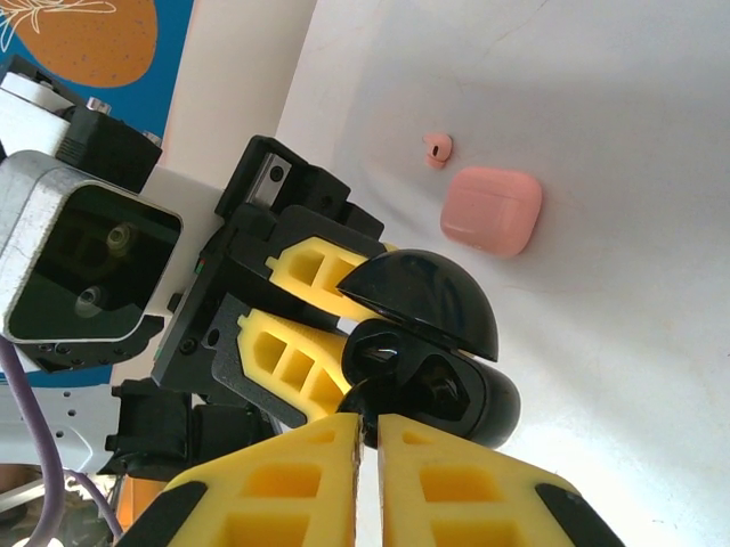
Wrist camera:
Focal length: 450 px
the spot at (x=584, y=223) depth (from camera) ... 204 mm
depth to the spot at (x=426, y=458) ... 70 mm
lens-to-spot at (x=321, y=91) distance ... 492 mm
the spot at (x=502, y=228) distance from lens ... 221 mm
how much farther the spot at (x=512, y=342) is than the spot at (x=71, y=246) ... 114 mm
